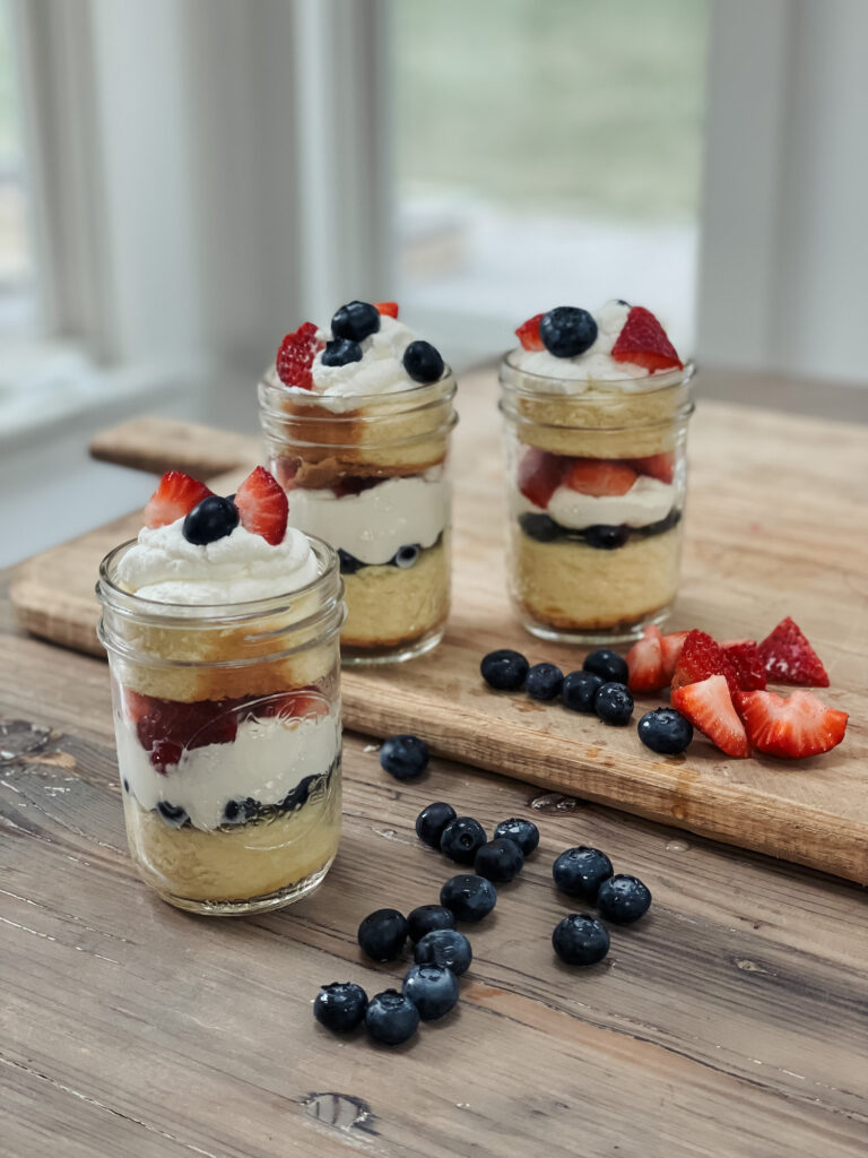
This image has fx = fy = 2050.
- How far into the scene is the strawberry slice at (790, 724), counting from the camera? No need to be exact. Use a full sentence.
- The depth of the strawberry slice at (790, 724) is 68 cm.
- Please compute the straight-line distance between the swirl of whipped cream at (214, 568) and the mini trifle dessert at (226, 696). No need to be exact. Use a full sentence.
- Going straight from the swirl of whipped cream at (214, 568) to the mini trifle dessert at (226, 696) covers 4 cm.
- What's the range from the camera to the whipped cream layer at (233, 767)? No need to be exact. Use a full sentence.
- The whipped cream layer at (233, 767) sits 60 cm from the camera.
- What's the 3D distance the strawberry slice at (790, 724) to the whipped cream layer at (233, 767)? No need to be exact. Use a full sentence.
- distance from the strawberry slice at (790, 724) to the whipped cream layer at (233, 767) is roughly 19 cm
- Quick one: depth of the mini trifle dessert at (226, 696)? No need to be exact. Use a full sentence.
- The range from the camera to the mini trifle dessert at (226, 696) is 60 cm.
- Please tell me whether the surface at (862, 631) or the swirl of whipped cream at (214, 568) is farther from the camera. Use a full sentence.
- Comparing the swirl of whipped cream at (214, 568) and the surface at (862, 631), the more distant object is the surface at (862, 631).
